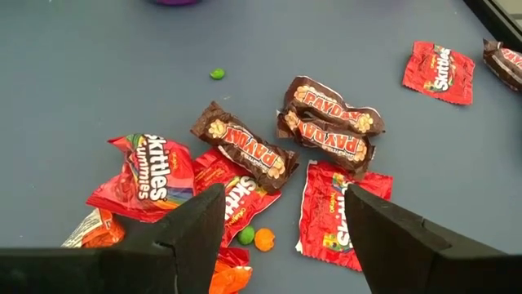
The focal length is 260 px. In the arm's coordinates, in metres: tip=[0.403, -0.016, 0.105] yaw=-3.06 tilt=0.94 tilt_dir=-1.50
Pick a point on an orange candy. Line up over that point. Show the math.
Orange candy: pixel (263, 239)
Going straight down, the gripper lands at: (274, 251)
Error right in the picture ≈ -0.007 m
Error up in the picture ≈ 0.008 m
Picture right, in the arm's axes = (cos(yaw), sin(yaw)) = (cos(-3.06), sin(-3.06)) = (-0.997, -0.082)
Picture up, in the arm's axes = (-sin(yaw), cos(yaw)) = (0.082, -0.997)
Move = error right * picture right + error up * picture up = -0.007 * (-0.997, -0.082) + 0.008 * (0.082, -0.997) = (0.008, -0.007) m
New position = tip + move = (0.403, -0.016) + (0.008, -0.007) = (0.411, -0.023) m
Length of the move = sqrt(0.008^2 + (-0.007)^2) = 0.011 m
Lined up already (within 0.02 m)? 0.011 < 0.02, so yes
